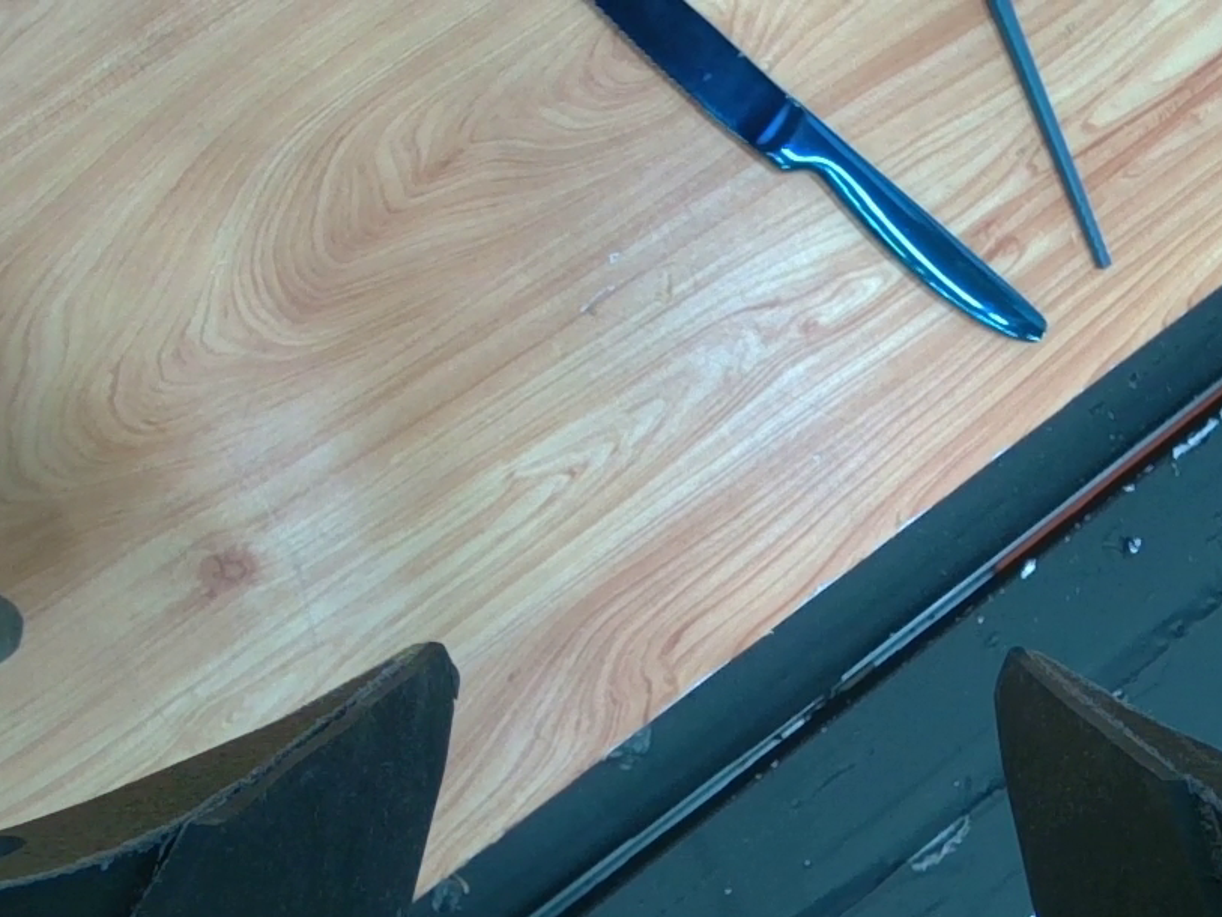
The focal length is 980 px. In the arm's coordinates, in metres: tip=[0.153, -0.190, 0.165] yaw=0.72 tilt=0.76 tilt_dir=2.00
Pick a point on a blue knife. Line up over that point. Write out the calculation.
Blue knife: pixel (686, 47)
Spot straight below the gripper: (589, 535)
Offset right in the picture ≈ 0.028 m
Offset up in the picture ≈ 0.142 m
Picture right, in the arm's axes = (cos(yaw), sin(yaw)) = (cos(0.72), sin(0.72)) = (0.752, 0.659)
Picture up, in the arm's axes = (-sin(yaw), cos(yaw)) = (-0.659, 0.752)
Move = offset right × picture right + offset up × picture up = 0.028 × (0.752, 0.659) + 0.142 × (-0.659, 0.752) = (-0.073, 0.125) m
New position = tip + move = (0.153, -0.190) + (-0.073, 0.125) = (0.080, -0.065) m
Distance to move = √((-0.073)² + 0.125²) = 0.145 m
Lined up to begin with (within 0.02 m)? 0.145 ≥ 0.02, so no
